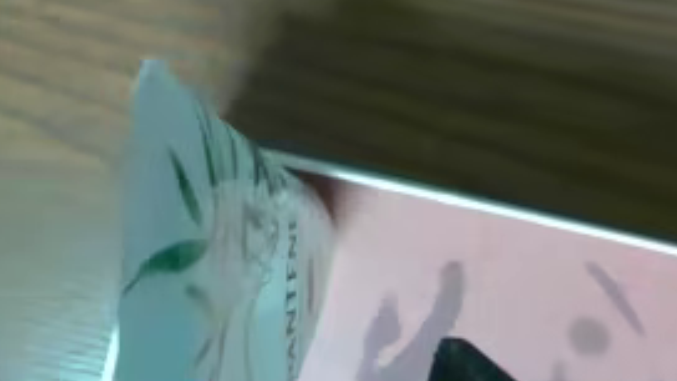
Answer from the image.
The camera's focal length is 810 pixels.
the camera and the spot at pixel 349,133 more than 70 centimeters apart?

no

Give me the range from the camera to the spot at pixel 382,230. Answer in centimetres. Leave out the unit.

29.7

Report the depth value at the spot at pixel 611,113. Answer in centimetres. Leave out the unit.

29.9

